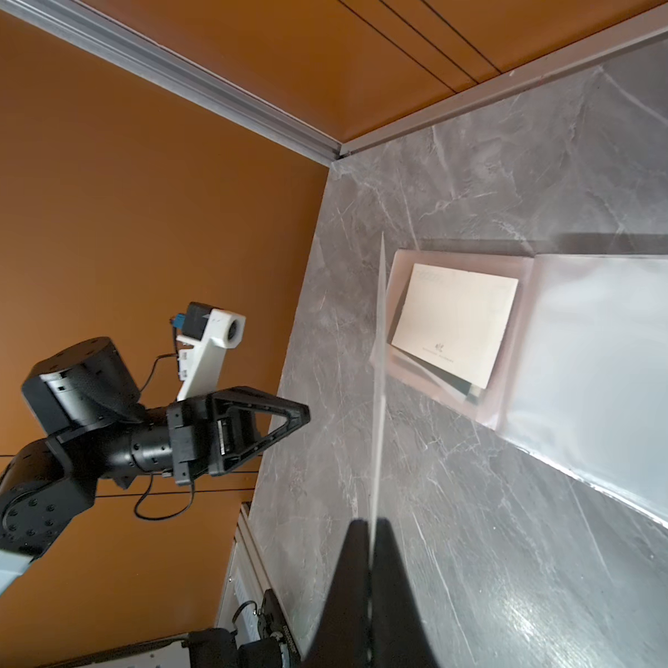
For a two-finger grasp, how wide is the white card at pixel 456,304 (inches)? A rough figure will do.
Maybe 4in.
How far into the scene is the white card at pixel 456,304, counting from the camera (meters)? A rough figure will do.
Roughly 0.37m from the viewpoint.
